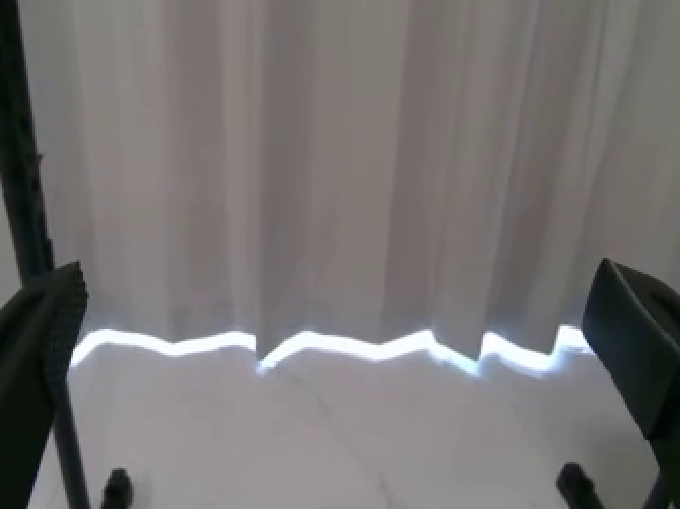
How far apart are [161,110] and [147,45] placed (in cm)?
10.9

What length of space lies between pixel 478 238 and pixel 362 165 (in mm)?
274

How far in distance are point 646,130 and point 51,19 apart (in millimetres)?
1062

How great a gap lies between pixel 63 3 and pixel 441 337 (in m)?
0.95

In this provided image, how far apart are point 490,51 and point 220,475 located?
842 millimetres

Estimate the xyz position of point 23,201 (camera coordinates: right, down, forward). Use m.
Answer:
(-0.269, -0.045, 0.544)

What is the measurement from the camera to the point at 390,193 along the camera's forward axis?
127.3 centimetres

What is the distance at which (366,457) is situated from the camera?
1096 mm

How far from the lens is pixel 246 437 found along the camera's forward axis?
1112 millimetres

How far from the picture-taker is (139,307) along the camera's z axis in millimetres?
1321

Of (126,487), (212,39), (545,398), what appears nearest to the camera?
(126,487)

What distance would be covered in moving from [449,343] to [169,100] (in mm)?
746

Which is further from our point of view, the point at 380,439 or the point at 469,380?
the point at 469,380

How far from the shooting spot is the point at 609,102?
122.8 cm

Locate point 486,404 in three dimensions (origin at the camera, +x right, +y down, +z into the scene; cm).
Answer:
(27.2, 28.3, 124.5)

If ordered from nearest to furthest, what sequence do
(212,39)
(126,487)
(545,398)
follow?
1. (126,487)
2. (212,39)
3. (545,398)

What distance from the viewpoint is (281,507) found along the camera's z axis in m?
0.98

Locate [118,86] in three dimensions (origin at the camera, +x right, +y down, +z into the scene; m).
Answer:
(-0.382, -0.290, 1.130)

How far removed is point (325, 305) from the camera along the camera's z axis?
4.561 feet

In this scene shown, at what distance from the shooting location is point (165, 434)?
1.09 meters

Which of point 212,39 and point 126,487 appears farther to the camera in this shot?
point 212,39

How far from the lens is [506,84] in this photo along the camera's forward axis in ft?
3.94
